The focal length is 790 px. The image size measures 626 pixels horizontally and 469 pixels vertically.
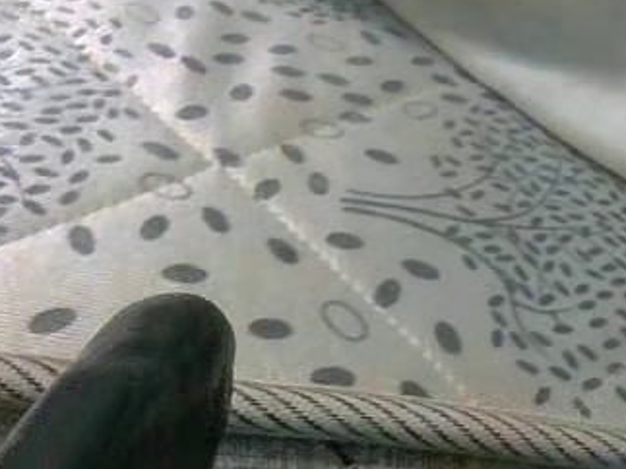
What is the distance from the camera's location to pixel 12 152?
0.20m

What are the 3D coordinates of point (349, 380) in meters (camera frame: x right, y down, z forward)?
(0.008, 0.030, 0.162)

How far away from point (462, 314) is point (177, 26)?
0.13 meters

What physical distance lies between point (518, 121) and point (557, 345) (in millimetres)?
94

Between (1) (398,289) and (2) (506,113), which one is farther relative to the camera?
(2) (506,113)

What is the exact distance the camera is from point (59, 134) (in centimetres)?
20.4

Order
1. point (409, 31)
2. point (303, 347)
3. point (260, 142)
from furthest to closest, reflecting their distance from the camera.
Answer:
point (409, 31) → point (260, 142) → point (303, 347)

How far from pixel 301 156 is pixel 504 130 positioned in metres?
0.07

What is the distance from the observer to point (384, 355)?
0.17 m

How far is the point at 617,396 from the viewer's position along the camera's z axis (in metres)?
0.17

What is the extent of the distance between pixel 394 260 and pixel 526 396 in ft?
0.15

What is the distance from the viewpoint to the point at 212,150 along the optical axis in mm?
209

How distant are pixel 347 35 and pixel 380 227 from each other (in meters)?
0.09

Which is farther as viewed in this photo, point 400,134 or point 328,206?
point 400,134

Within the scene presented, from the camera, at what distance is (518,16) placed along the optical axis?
0.24 metres

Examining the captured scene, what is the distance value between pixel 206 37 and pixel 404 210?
0.09 meters

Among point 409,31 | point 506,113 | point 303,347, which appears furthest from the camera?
point 409,31

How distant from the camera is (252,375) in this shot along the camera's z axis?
159 mm

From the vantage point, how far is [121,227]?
0.602 feet

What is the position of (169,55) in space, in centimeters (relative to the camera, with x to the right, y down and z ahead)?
(-4.0, -5.0, 23.8)

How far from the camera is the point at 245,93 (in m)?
0.23

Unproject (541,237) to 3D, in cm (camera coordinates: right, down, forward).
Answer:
(6.1, 0.1, 20.6)

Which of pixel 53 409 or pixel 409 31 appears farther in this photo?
pixel 409 31
